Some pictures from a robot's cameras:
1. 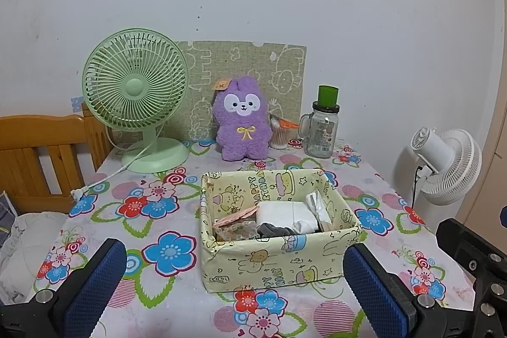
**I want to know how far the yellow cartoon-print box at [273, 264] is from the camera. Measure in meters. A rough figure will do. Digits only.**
0.29

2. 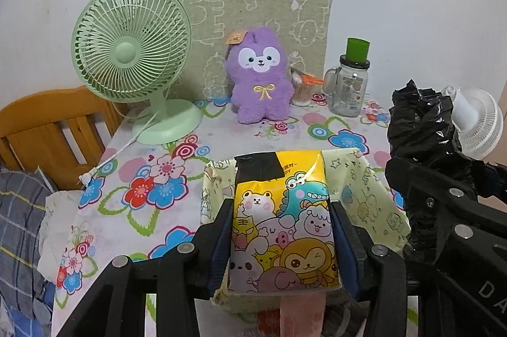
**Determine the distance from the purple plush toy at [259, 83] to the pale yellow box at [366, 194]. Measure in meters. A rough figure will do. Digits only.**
0.31

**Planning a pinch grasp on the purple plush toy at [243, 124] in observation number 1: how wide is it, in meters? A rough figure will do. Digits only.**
0.13

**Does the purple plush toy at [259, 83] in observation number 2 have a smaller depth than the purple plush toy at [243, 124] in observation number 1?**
yes

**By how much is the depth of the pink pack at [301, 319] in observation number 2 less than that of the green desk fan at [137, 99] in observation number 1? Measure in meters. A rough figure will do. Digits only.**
0.30

